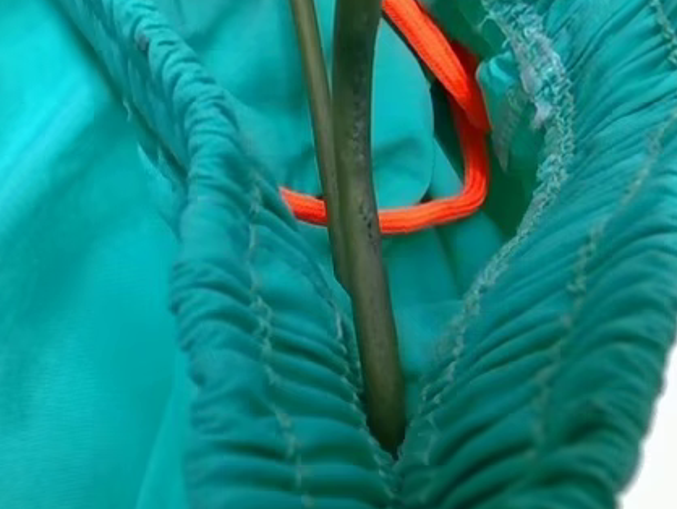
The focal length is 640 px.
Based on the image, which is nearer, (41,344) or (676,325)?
(676,325)

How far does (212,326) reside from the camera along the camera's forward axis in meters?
0.070

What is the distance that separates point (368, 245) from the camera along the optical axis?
0.087 m

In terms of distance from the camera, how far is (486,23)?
113mm

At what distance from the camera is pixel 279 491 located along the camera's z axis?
0.230 ft

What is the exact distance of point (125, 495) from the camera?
105mm

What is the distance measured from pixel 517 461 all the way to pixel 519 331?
0.050 ft

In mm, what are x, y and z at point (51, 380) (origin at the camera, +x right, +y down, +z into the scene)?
(-51, 22, 109)

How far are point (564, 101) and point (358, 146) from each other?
0.108ft

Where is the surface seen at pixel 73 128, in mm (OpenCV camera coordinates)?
(-48, -23, 114)

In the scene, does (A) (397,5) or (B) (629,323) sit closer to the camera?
(B) (629,323)

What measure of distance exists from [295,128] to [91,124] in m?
0.037

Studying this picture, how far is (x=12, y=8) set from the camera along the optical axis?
0.122m

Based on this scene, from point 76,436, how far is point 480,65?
0.313 feet

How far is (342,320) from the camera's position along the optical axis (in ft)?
0.273

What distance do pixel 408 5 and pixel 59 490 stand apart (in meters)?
0.106

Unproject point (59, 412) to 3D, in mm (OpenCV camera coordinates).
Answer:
(-49, 28, 107)

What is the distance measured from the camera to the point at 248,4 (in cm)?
12.3

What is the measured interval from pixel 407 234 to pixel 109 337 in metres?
0.056

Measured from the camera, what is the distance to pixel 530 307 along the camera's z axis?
0.079 meters
